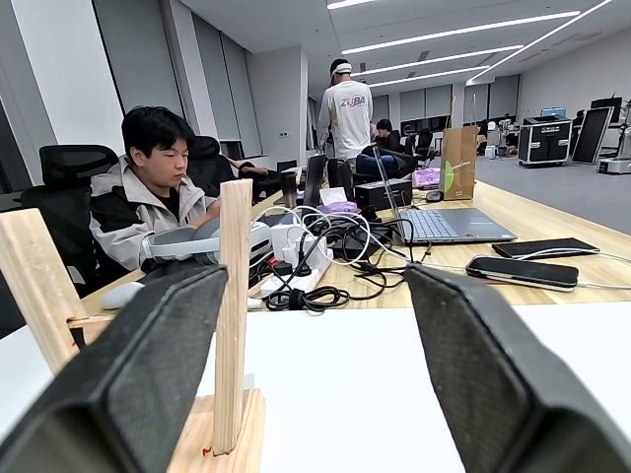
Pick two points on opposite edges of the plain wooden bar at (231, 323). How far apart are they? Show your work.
Real size ≈ 21.7 cm
Endpoints: (228, 453), (236, 180)
Size in pixels = √((236 − 228)² + (453 − 180)²) = 273 px
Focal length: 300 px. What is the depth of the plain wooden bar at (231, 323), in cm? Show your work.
Distance from the camera = focal length × real size ÷ size in pixels = 300 × 21.7 ÷ 273 = 23.8 cm
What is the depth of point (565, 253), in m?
0.575
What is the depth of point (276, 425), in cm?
29.1
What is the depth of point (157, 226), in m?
1.012
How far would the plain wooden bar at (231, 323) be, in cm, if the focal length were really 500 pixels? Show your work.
Distance from the camera = focal length × real size ÷ size in pixels = 500 × 21.7 ÷ 273 = 39.7 cm
